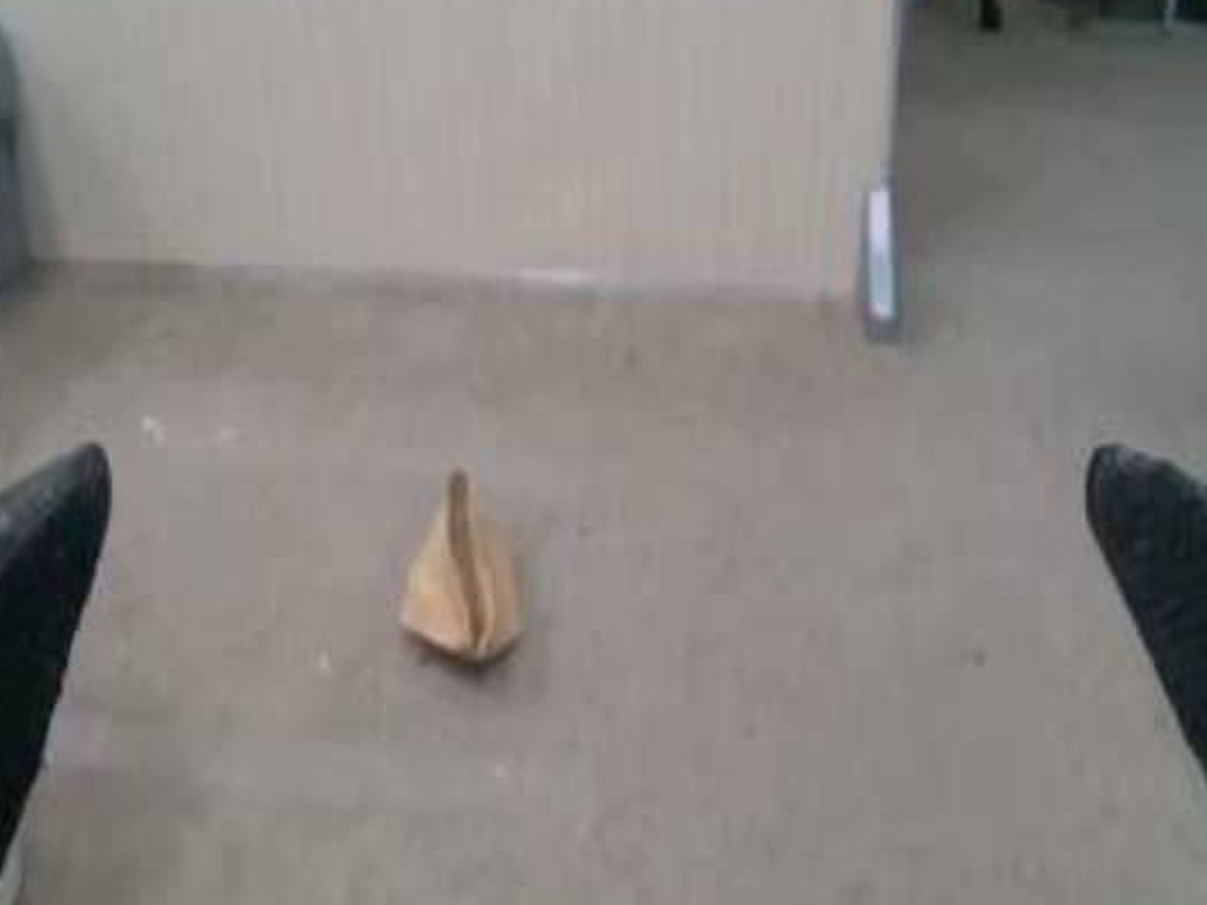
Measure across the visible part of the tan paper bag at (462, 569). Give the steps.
True span: about 10.6 cm
Edge pixels: (418, 550), (523, 596)
Span in pixels = sqrt((523 - 418)^2 + (596 - 550)^2) = 115 px
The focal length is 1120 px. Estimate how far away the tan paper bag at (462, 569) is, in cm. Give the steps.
Distance = focal length * true span / span in pixels = 1120 * 10.6 / 115 = 103.2 cm
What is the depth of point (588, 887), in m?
0.71
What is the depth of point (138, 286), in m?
1.63
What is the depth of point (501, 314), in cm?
149.6
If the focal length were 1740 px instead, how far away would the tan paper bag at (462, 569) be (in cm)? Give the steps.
Distance = focal length * true span / span in pixels = 1740 * 10.6 / 115 = 160.4 cm
